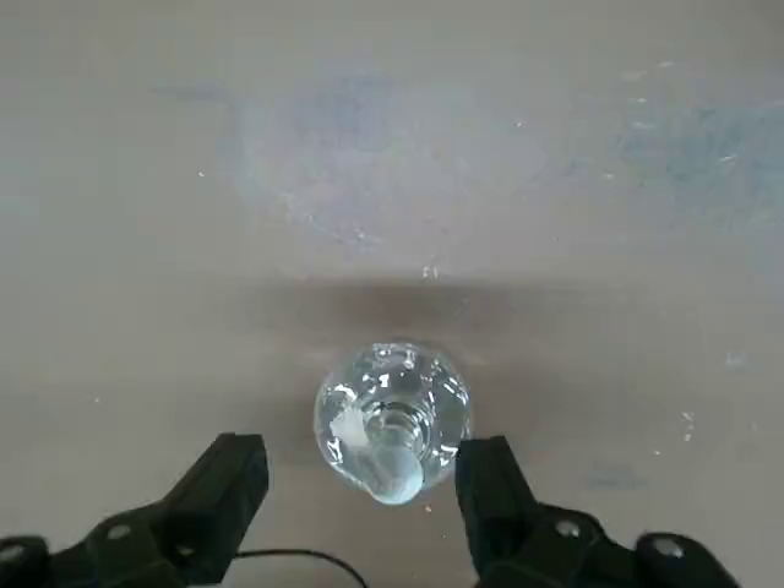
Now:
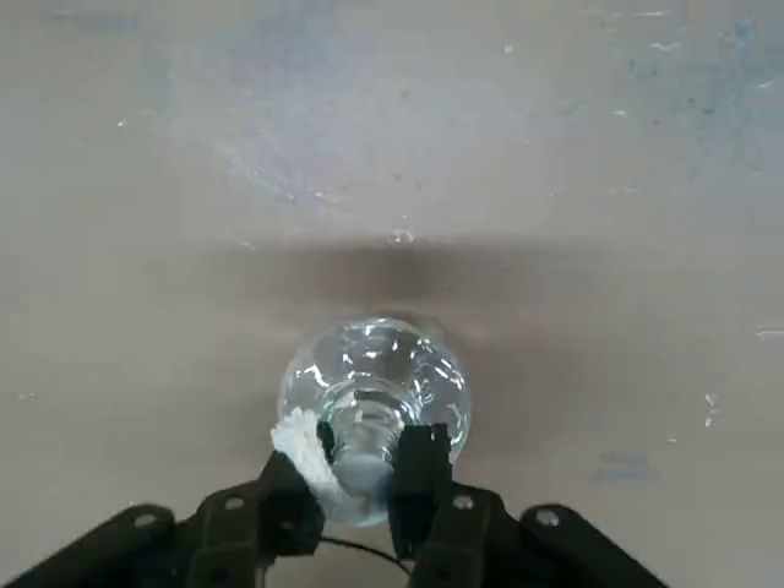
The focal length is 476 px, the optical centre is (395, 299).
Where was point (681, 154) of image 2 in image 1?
[661, 211]
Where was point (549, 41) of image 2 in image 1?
[553, 118]
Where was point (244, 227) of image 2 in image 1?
[296, 261]
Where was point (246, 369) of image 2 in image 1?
[291, 382]
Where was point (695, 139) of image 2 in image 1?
[672, 199]
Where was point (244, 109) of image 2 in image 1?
[301, 165]
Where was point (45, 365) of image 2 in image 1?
[117, 374]
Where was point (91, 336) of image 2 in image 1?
[159, 350]
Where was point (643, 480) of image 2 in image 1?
[631, 488]
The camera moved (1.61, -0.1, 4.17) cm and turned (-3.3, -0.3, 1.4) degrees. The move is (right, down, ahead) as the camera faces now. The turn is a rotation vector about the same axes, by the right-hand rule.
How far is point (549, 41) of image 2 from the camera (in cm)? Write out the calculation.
Match in image 1: (553, 118)
Lens distortion: small
Corrected for the turn = (553, 118) rotated by (3.3, 0.3, -1.4) degrees = (555, 82)
Parallax in y = 82 - 41 = 41 px
Pixels from centre = 82 - 299 = -217 px
Depth = (focal length × move down - pixels from centre × move ahead) / parallax = (476 × (-0.1) - (-217) × 4.17) / 41 = (-47.6 - (-904.89)) / 41 = 857.29 / 41 = 20.9 cm
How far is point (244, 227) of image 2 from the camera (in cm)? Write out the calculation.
Match in image 1: (296, 261)
Lens distortion: small
Corrected for the turn = (296, 261) rotated by (3.3, 0.3, -1.4) degrees = (297, 236)
Parallax in x = 297 - 244 = 53 px
Pixels from centre = 297 - 395 = -98 px
Depth = (focal length × move right - pixels from centre × move ahead) / parallax = (476 × 1.61 - (-98) × 4.17) / 53 = (766.36 - (-408.66)) / 53 = 1175.02 / 53 = 22.2 cm
